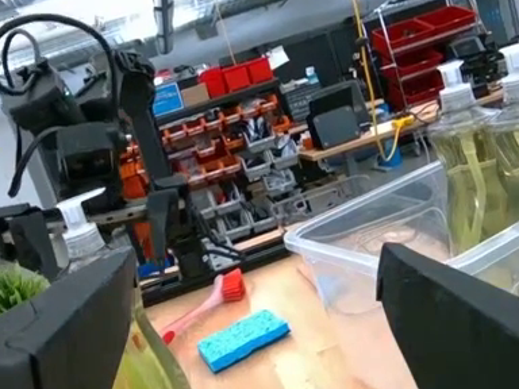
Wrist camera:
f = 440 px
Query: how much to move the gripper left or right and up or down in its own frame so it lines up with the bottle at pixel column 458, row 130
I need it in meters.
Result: 0.214 meters right, 0.033 meters down
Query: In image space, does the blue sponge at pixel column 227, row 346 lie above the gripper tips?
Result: no
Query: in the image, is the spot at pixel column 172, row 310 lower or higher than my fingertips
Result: lower
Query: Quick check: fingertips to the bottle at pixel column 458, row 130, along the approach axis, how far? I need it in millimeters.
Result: 290 millimeters
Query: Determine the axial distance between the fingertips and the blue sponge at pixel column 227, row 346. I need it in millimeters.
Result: 319 millimeters
